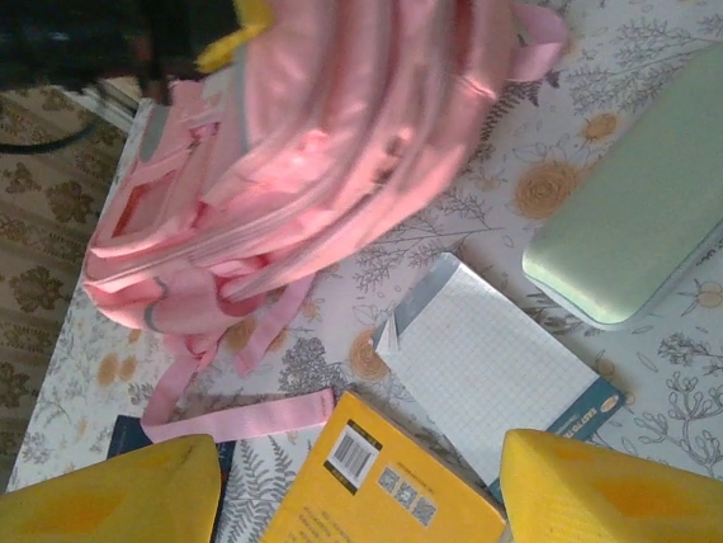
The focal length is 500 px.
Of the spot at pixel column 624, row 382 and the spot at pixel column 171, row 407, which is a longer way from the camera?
The spot at pixel column 171, row 407.
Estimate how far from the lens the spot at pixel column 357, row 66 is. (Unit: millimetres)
About 320 mm.
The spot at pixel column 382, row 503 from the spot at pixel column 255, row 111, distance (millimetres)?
About 271 mm.
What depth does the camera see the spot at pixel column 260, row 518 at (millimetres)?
About 384 mm.
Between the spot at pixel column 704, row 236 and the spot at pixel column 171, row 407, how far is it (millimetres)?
About 454 mm.
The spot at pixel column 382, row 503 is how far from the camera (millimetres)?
About 319 mm.
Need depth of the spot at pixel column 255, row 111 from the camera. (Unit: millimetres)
About 330 mm.
